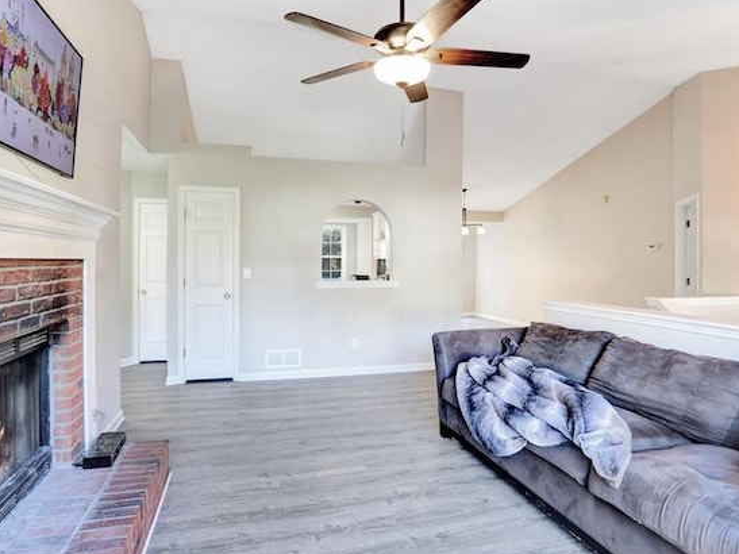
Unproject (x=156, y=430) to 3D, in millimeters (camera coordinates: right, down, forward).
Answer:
(-1622, 1164, 3132)

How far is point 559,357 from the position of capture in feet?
8.93

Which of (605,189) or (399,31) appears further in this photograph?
(605,189)

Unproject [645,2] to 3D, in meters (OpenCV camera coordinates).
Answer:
(2.06, -2.06, 3.13)

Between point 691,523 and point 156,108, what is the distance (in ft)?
15.8

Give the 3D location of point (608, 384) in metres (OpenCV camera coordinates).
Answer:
(1.35, 0.61, 2.37)

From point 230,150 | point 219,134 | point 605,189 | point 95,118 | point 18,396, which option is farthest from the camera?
point 605,189

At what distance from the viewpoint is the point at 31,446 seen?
1966mm

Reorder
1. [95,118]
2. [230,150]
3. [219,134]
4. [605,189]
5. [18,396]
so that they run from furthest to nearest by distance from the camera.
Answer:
[605,189]
[219,134]
[230,150]
[95,118]
[18,396]

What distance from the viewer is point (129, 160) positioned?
14.4ft

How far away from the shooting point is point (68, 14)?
2.24 m

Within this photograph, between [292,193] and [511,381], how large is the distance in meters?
3.08

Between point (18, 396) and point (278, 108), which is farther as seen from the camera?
point (278, 108)

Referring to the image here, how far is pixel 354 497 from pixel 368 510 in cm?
13

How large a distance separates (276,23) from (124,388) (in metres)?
3.84

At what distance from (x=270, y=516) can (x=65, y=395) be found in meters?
1.24

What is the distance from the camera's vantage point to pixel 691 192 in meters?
4.98

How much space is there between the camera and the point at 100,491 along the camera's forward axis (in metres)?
1.86

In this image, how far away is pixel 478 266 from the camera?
33.6 feet

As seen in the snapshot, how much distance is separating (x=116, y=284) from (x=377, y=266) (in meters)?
5.25

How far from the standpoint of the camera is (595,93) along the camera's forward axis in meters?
5.18

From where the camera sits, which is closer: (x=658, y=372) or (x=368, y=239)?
(x=658, y=372)

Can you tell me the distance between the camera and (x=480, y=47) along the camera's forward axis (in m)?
3.88
